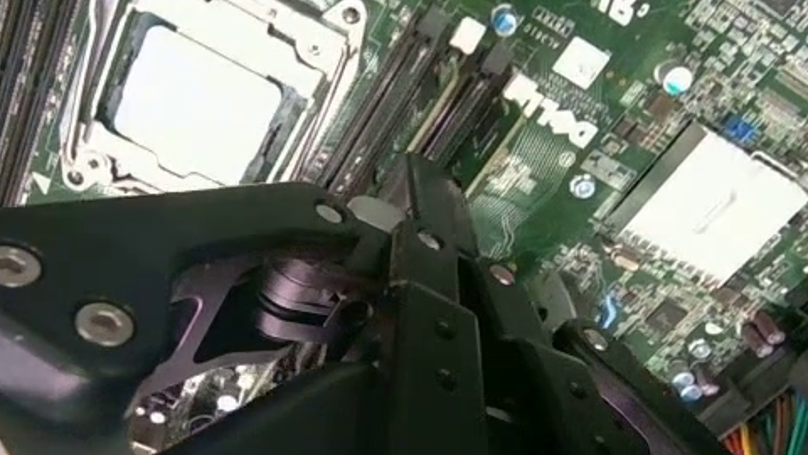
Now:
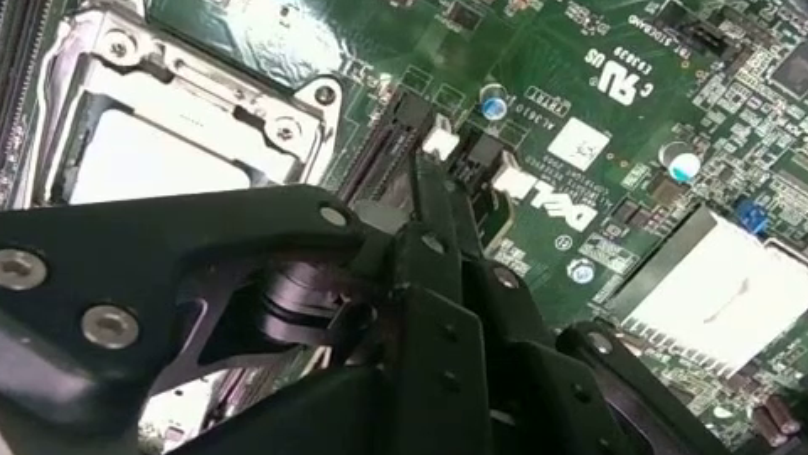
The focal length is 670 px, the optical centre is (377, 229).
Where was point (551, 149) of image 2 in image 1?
[555, 68]
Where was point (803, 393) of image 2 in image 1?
[788, 308]
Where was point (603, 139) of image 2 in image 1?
[603, 57]
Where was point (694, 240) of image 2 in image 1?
[686, 152]
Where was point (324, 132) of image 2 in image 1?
[349, 50]
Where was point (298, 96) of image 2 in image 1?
[327, 17]
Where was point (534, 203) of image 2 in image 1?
[540, 120]
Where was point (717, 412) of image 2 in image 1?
[709, 328]
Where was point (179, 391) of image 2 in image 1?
hidden
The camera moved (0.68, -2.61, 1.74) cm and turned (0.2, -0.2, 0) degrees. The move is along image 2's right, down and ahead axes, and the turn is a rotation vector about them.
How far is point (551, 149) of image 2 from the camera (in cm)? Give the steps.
In image 1: (555, 68)
Lens distortion: small
Corrected for the turn = (555, 68) rotated by (-0.2, 0.2, 0) degrees = (557, 70)
Disparity in y = 70 − 149 = -79 px
Pixels from centre = 70 − 229 = -159 px
Depth = (focal length × move down − pixels from centre × move ahead) ÷ disparity = (670 × (-2.61) − (-159) × 1.74) ÷ (-79) = (-1748.7 − (-276.66)) ÷ (-79) = -1472.04 ÷ (-79) = 18.6 cm
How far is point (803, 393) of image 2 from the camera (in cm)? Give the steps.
In image 1: (788, 308)
Lens distortion: small
Corrected for the turn = (788, 308) rotated by (-0.2, 0.2, 0) degrees = (791, 311)
Disparity in y = 311 − 393 = -82 px
Pixels from centre = 311 − 229 = 82 px
Depth = (focal length × move down − pixels from centre × move ahead) ÷ disparity = (670 × (-2.61) − 82 × 1.74) ÷ (-82) = (-1748.7 − 142.68) ÷ (-82) = -1891.38 ÷ (-82) = 23.1 cm
